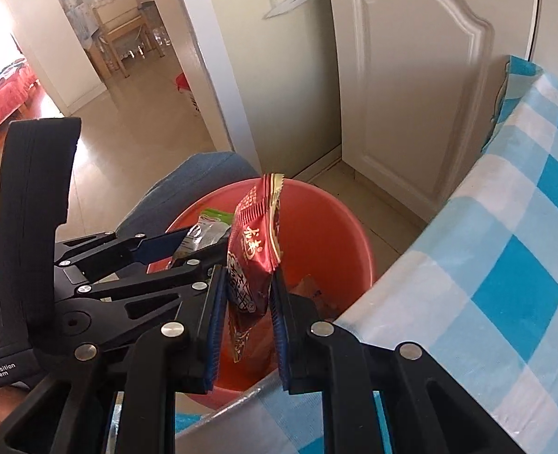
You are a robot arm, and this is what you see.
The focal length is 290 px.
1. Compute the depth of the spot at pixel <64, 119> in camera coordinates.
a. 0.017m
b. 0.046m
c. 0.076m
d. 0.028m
c
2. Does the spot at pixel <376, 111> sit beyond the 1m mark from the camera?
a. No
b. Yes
a
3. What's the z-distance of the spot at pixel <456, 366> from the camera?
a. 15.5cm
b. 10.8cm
b
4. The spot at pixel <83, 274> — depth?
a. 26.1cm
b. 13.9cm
b
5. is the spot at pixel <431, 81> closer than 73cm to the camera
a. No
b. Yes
b
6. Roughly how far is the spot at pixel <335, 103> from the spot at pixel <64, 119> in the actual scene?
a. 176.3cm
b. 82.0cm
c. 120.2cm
b
